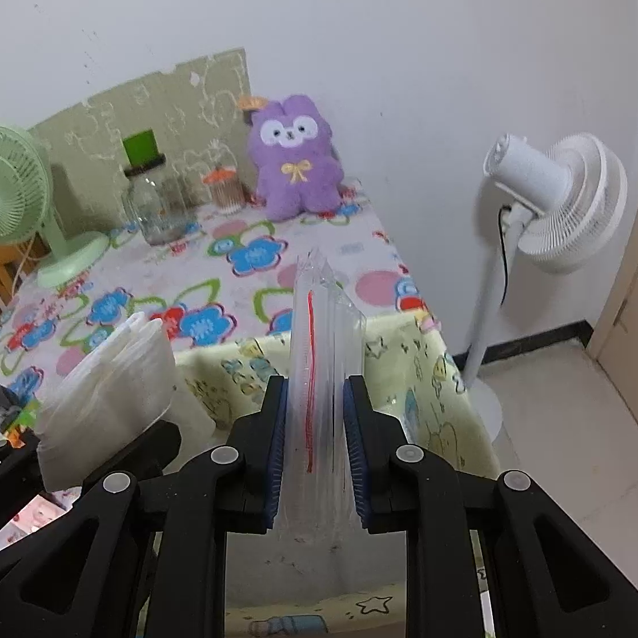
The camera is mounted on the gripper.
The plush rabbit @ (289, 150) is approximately 12.2 centimeters in width.
